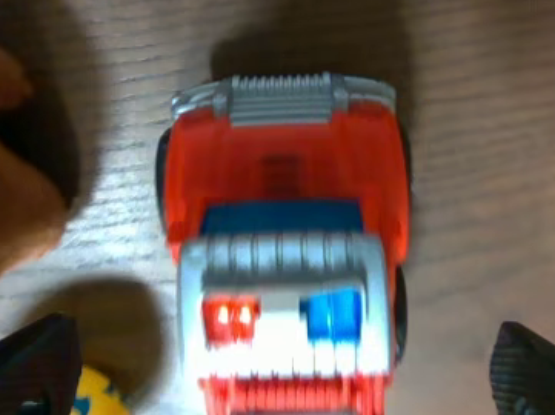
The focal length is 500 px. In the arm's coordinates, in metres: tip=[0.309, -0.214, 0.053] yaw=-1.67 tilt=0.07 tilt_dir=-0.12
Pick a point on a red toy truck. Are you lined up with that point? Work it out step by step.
Red toy truck: at (285, 154)
Going straight down, the gripper lands at: (277, 359)
Gap right in the image ≈ 0.002 m
Gap up in the image ≈ 0.034 m
Image right, in the arm's axes = (cos(yaw), sin(yaw)) = (cos(-1.67), sin(-1.67)) = (-0.099, -0.995)
Image up, in the arm's axes = (-sin(yaw), cos(yaw)) = (0.995, -0.099)
Move = gap right × image right + gap up × image up = 0.002 × (-0.099, -0.995) + 0.034 × (0.995, -0.099) = (0.034, -0.005) m
Goal = tip + move = (0.309, -0.214) + (0.034, -0.005) = (0.343, -0.219) m
Length of the move = √(0.034² + (-0.005)²) = 0.034 m
Lined up (within 0.02 m)? 0.034 ≥ 0.02, so no
